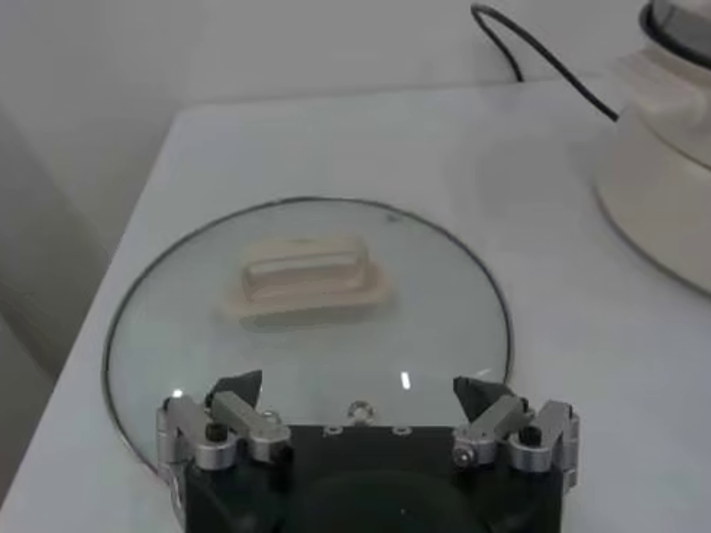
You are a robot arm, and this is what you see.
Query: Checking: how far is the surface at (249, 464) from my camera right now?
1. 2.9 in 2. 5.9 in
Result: 2
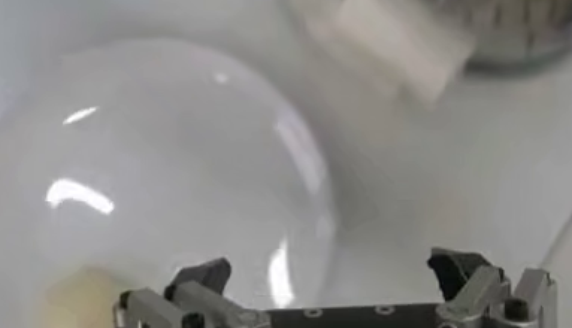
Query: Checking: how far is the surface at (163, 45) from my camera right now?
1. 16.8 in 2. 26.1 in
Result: 1
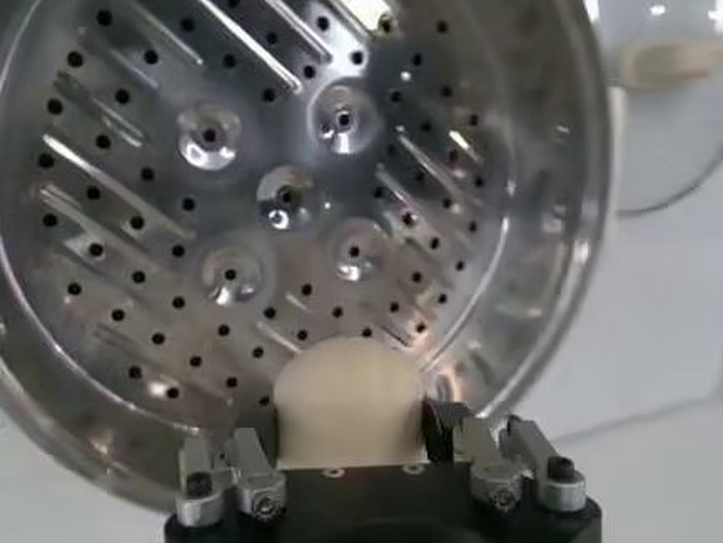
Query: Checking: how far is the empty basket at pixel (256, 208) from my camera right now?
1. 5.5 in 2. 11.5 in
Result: 2
